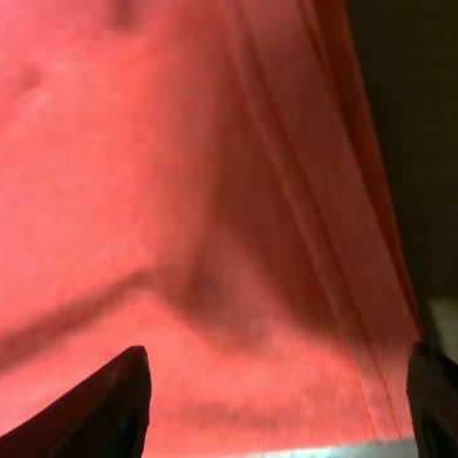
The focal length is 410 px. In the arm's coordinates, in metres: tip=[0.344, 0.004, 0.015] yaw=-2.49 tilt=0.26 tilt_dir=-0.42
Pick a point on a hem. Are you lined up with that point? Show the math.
Hem: pixel (356, 255)
Going straight down, the gripper lands at: (287, 331)
Gap right in the picture ≈ 0.018 m
Gap up in the picture ≈ 0.022 m
Picture right, in the arm's axes = (cos(yaw), sin(yaw)) = (cos(-2.49), sin(-2.49)) = (-0.795, -0.606)
Picture up, in the arm's axes = (-sin(yaw), cos(yaw)) = (0.606, -0.795)
Move = gap right × picture right + gap up × picture up = 0.018 × (-0.795, -0.606) + 0.022 × (0.606, -0.795) = (-0.001, -0.028) m
Target = tip + move = (0.344, 0.004) + (-0.001, -0.028) = (0.343, -0.024) m
Length of the move = √((-0.001)² + (-0.028)²) = 0.028 m
Lined up (within 0.02 m)? 0.028 ≥ 0.02, so no
